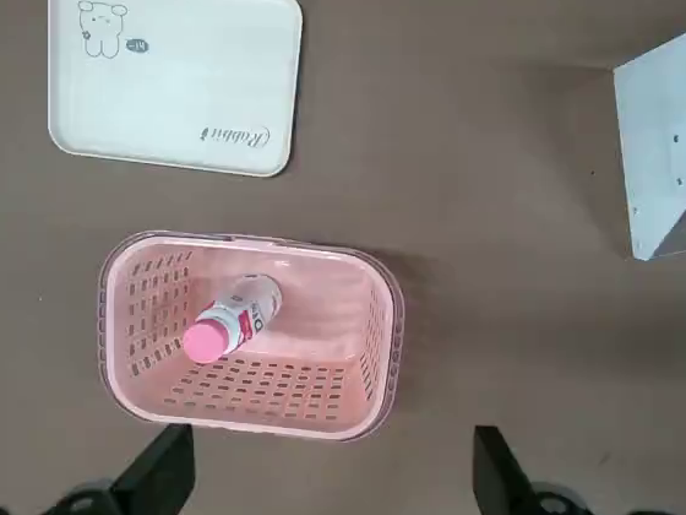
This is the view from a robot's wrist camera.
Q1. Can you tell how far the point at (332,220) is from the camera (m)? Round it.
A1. Around 0.62 m

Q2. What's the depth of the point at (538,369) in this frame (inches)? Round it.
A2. Around 25 in

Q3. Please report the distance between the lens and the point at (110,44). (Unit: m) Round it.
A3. Around 0.61 m

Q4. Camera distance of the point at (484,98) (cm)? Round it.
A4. Around 59 cm

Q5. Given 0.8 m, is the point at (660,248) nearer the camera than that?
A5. Yes

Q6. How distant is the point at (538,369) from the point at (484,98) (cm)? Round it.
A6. Around 36 cm

